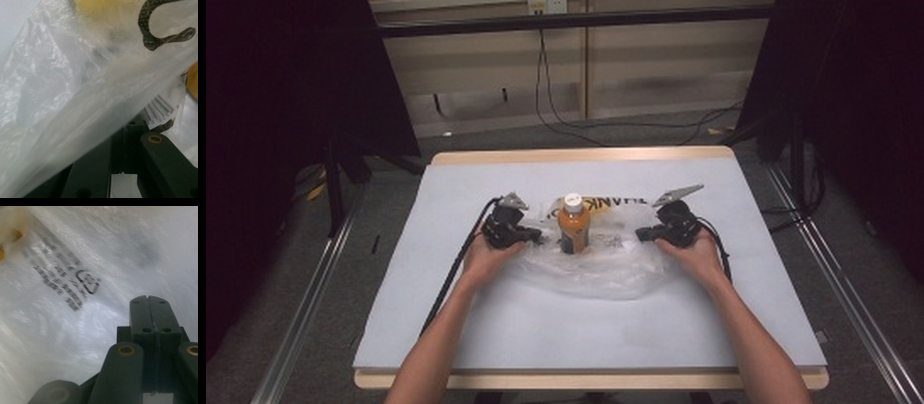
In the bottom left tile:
Looking at point [39, 312] and point [189, 382], the one further back is point [39, 312].
The distance from the camera to point [16, 279] is 155mm.
The straight-line distance between point [189, 382] and point [16, 279] is 131mm.
In camera coordinates, point [102, 308] has a depth of 141mm.
The distance from point [39, 312] to point [102, 308] is 39mm.
Looking at point [37, 314] and point [28, 239], what sits nearer the lens is point [37, 314].
The estimated distance from point [37, 314] to point [168, 234] is 109mm.
